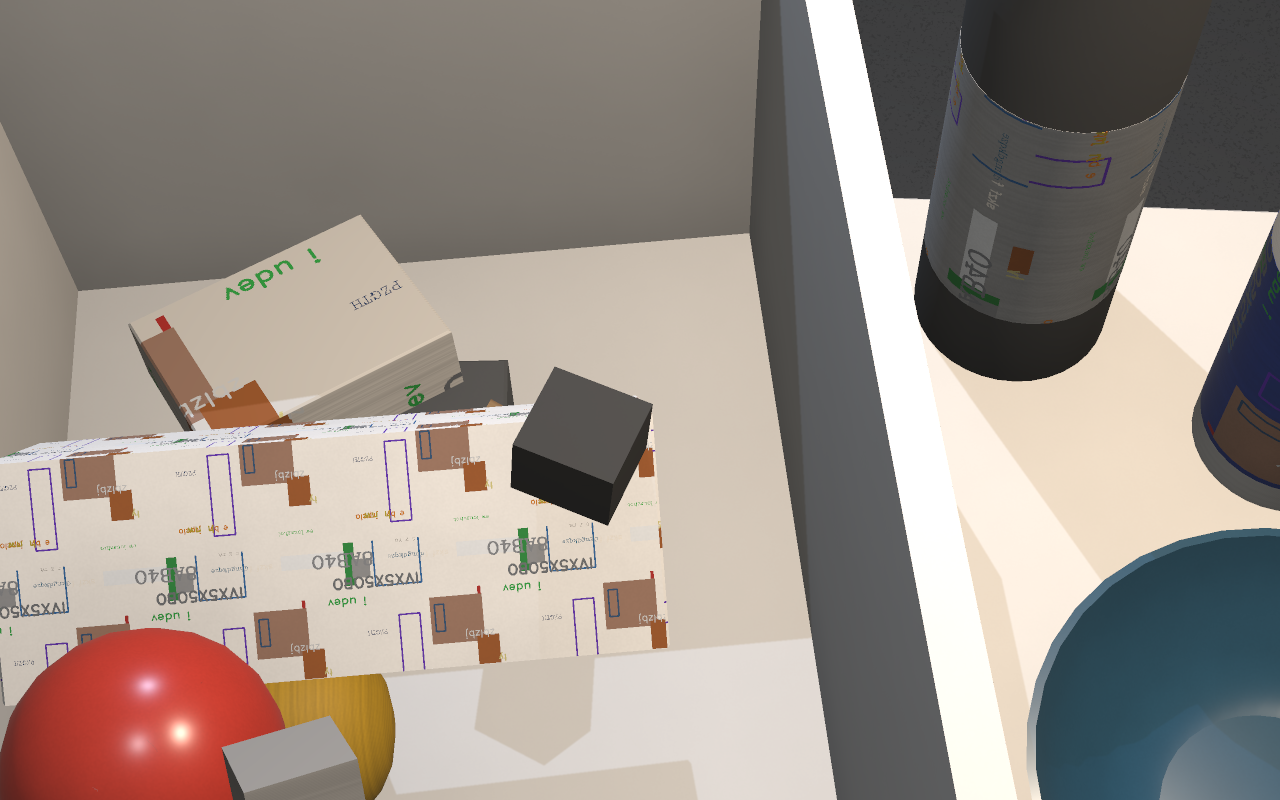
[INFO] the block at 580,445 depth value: 0.534 m
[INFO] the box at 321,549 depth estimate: 0.559 m
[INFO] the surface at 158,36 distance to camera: 0.658 m
